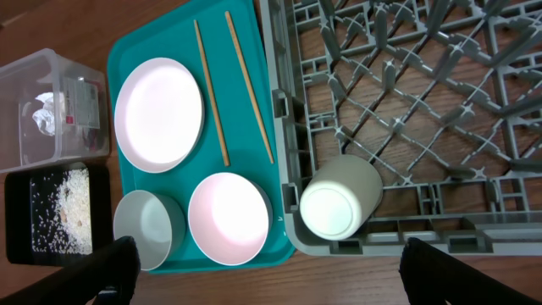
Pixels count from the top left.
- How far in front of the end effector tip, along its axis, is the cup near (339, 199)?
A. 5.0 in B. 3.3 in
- A
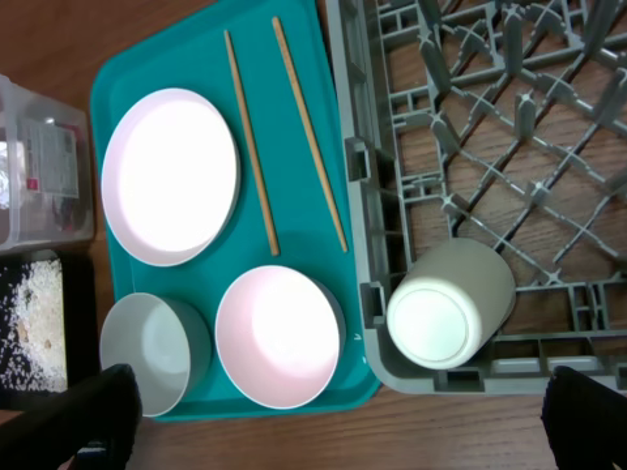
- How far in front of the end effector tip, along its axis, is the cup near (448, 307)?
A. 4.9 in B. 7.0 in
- A
